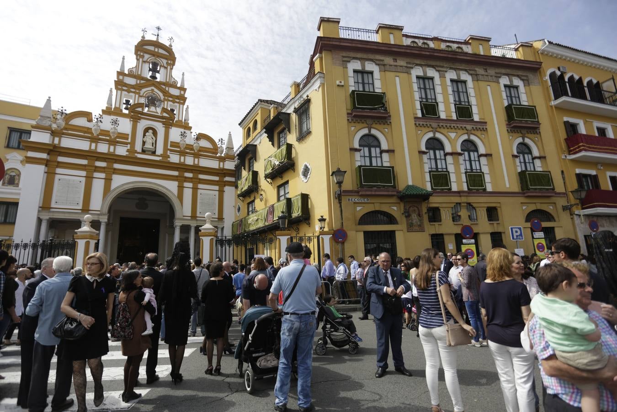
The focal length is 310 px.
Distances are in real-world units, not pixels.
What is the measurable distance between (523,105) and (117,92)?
28.0m

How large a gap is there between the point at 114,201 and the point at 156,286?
22355 mm

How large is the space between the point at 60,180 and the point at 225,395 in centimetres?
2168

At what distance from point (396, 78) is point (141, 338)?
16696mm

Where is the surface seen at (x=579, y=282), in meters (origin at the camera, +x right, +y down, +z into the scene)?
(2.38, 0.67, 2.70)

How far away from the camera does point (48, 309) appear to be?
12.7ft

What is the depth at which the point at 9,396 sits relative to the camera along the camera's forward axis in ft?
14.8

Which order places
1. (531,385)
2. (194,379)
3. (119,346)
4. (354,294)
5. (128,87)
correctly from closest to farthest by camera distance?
(531,385)
(194,379)
(119,346)
(354,294)
(128,87)

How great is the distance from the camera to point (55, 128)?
2008cm

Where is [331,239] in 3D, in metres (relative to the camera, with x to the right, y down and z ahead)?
(1.04, 1.54, 14.12)

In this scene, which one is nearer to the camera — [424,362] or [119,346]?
[424,362]

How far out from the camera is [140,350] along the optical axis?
4.29 metres

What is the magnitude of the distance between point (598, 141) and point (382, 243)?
1576cm

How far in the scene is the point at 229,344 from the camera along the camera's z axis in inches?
266

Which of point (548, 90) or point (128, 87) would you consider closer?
point (548, 90)

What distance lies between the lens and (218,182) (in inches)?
970

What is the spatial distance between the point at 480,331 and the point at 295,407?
487 centimetres

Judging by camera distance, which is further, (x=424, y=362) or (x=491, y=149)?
(x=491, y=149)

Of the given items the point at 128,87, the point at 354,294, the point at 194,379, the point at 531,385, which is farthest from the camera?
the point at 128,87

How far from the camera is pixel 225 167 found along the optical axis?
25234mm

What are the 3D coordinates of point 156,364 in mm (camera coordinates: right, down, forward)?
(-2685, 2799, 5445)

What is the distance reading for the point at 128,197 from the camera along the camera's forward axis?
24.4m

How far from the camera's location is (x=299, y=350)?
3.91 m
